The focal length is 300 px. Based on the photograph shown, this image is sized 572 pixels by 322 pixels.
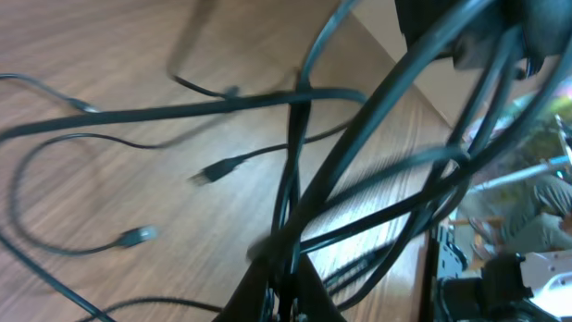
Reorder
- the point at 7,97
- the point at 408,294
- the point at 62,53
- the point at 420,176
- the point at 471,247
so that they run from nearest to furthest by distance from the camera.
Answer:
the point at 7,97, the point at 62,53, the point at 408,294, the point at 420,176, the point at 471,247

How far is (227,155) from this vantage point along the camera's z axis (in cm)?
39.4

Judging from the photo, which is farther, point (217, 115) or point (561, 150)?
point (561, 150)

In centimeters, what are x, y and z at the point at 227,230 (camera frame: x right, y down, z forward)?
(-6.9, 8.2, 35.4)

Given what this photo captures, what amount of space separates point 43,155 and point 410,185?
59.7 cm

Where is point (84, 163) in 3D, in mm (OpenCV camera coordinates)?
(-200, 2, 294)

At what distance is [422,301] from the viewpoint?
1.664 feet

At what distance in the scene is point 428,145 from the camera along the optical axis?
74.1 centimetres

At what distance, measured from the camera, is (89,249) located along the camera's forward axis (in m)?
0.270

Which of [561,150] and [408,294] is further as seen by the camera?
[561,150]

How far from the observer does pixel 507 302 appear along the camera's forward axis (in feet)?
1.295

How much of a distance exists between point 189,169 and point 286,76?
0.262 metres

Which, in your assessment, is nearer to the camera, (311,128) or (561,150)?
(311,128)

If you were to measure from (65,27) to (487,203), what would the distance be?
9.057ft

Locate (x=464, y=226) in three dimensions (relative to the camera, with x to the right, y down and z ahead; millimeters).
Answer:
(1199, 439, 2012)

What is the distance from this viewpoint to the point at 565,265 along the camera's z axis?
0.358 m

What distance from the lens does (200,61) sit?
1.409 feet

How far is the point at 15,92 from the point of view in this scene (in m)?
0.283

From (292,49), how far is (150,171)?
0.364 metres

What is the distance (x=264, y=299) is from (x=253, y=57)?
1.569ft

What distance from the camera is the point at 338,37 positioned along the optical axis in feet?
2.268

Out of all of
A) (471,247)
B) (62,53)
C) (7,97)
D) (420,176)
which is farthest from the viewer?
(471,247)

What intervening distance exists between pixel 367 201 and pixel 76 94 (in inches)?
17.38
